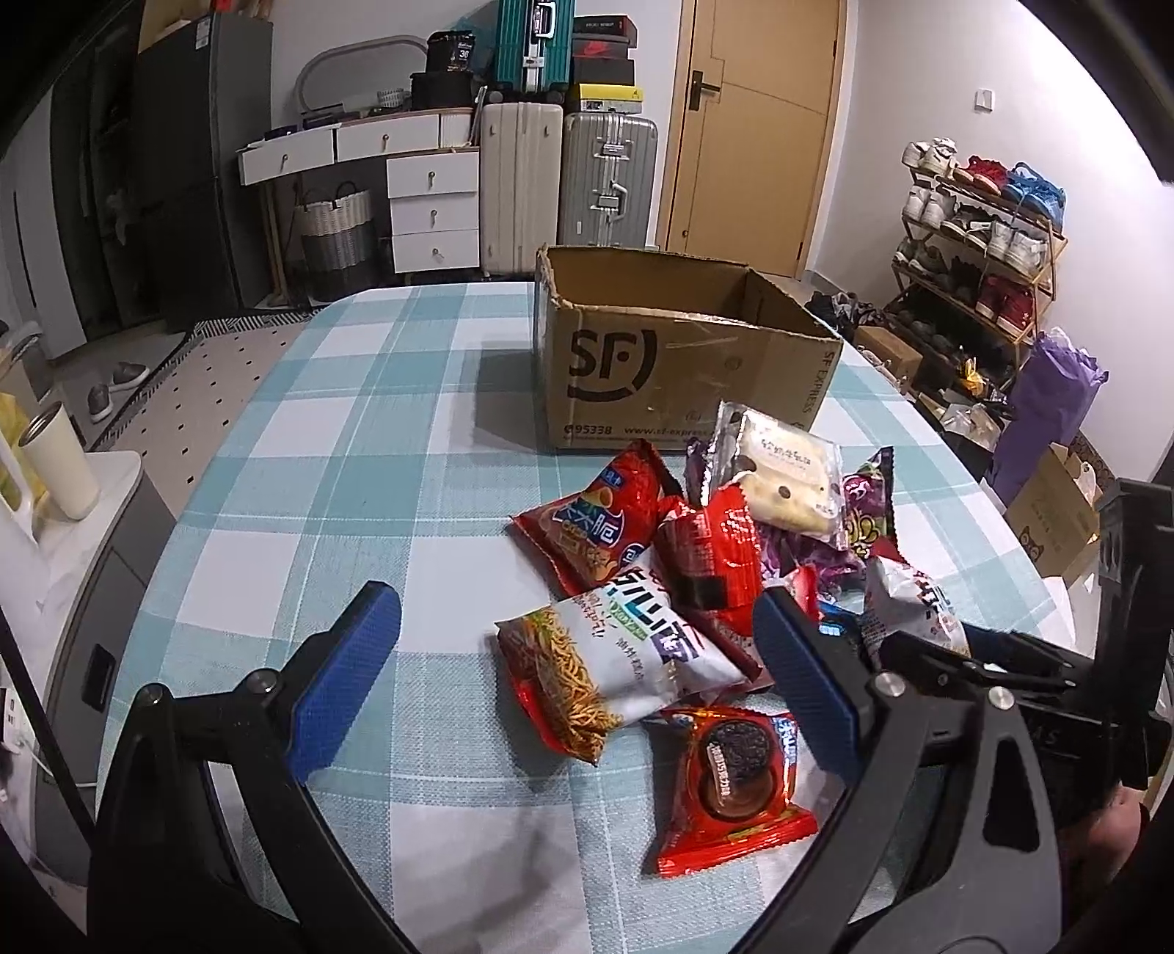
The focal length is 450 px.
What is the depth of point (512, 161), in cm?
138.9
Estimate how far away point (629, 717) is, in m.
0.16
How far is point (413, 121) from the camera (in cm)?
122.8
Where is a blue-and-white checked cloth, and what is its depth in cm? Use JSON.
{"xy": [381, 455], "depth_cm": 29.8}
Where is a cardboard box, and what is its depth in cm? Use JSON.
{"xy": [642, 339], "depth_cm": 26.4}
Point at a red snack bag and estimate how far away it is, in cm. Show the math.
Position in the image: (588, 534)
Opposite edges: (546, 557), (672, 477)
Size in the image = sqrt((672 - 546)**2 + (557 - 477)**2) = 149 px
True size ~ 8.1 cm
Depth = focal length * true size / size in the image = 450 * 8.1 / 149 = 24.5 cm
